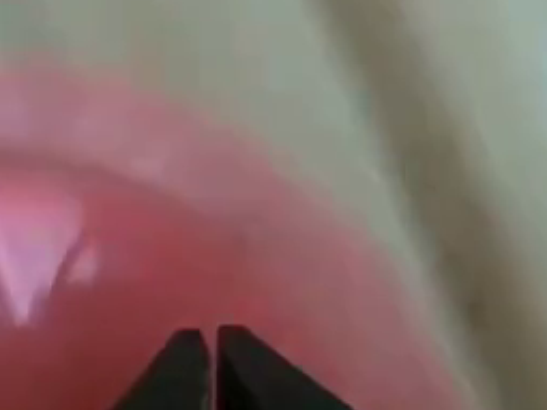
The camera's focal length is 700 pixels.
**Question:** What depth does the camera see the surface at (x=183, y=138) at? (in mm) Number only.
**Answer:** 120

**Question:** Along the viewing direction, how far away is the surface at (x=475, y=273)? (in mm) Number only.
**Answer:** 121

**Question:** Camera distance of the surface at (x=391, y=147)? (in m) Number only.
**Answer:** 0.130

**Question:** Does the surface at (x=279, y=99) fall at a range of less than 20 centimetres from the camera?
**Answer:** Yes

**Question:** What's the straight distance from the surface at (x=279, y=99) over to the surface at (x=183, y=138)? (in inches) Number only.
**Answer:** 0.7

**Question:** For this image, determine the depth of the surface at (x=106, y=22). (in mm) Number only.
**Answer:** 122

